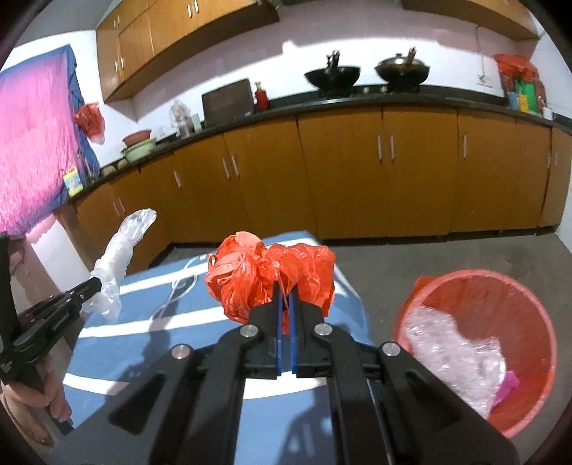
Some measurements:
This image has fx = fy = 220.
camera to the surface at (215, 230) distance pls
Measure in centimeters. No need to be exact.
136 centimeters

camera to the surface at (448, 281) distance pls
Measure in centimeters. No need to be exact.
26 centimeters

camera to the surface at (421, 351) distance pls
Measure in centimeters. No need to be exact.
19 centimeters

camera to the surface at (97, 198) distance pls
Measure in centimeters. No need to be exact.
95 centimeters

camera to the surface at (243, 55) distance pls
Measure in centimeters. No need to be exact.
118 centimeters

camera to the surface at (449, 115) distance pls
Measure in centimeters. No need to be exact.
65 centimeters

